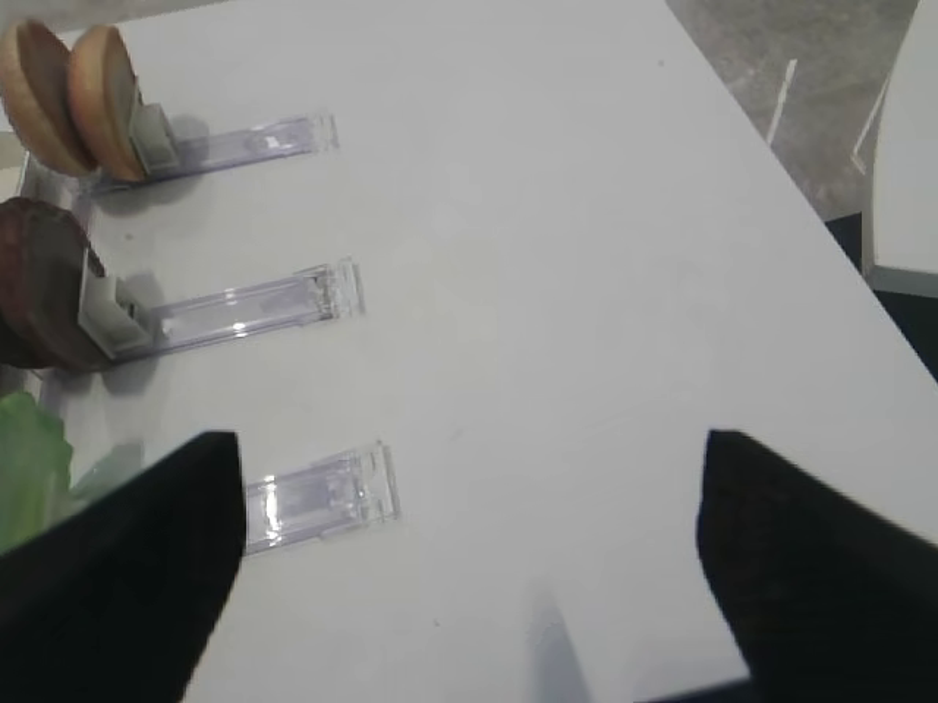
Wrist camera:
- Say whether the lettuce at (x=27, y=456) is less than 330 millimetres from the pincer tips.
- yes
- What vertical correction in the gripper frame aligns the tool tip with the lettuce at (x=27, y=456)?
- 86 millimetres down
